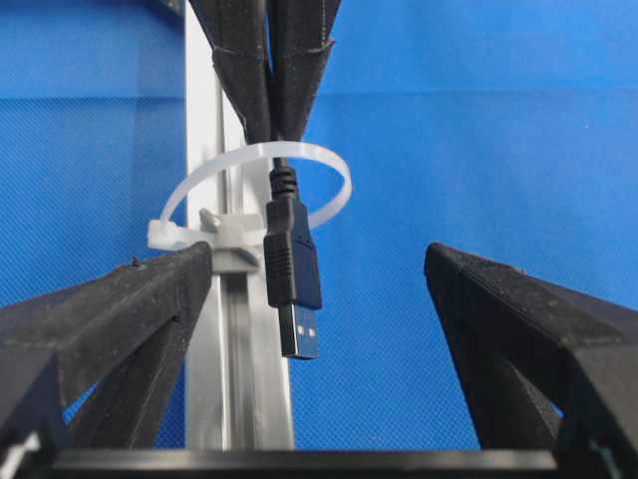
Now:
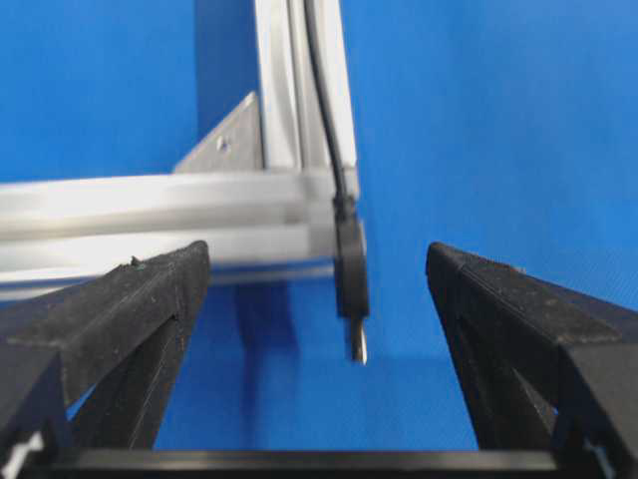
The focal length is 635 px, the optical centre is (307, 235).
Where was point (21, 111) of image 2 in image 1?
out of view
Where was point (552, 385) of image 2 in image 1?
on the gripper
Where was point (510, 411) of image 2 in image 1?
on the gripper
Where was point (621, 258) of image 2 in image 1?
out of view
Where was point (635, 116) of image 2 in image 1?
out of view
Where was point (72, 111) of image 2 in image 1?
out of view
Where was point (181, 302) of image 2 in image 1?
on the gripper
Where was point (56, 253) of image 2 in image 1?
out of view
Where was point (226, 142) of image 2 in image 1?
out of view
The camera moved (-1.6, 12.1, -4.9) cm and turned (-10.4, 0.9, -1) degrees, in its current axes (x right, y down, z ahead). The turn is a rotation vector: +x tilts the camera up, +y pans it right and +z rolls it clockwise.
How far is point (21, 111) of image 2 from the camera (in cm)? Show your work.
Same point in image 1: out of view, so can't triangulate
Depth ≈ 22.8 cm
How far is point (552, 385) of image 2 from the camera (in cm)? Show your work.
Same point in image 1: it moves with the camera, so can't triangulate
Depth ≈ 8.8 cm
